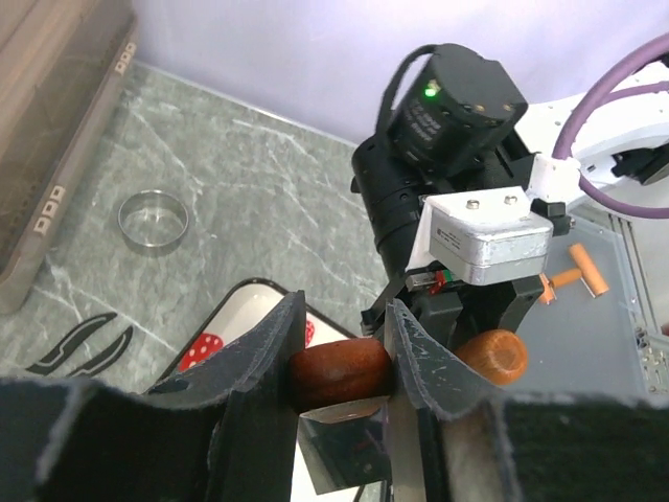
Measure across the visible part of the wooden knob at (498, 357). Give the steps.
Real span ≈ 2.8 cm
Edges: (477, 336), (518, 377)
Span in the image = √((518 - 477)² + (377 - 336)²) = 58 px
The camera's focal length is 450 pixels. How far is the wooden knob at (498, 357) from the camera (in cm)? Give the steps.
Distance from the camera = focal length × real span / span in the image = 450 × 2.8 / 58 = 21.7 cm
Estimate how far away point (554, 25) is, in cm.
65.0
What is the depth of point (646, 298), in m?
0.937
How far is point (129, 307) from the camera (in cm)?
53.7
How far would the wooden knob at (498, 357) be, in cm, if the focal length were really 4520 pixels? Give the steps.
Distance from the camera = focal length × real span / span in the image = 4520 × 2.8 / 58 = 218.2 cm
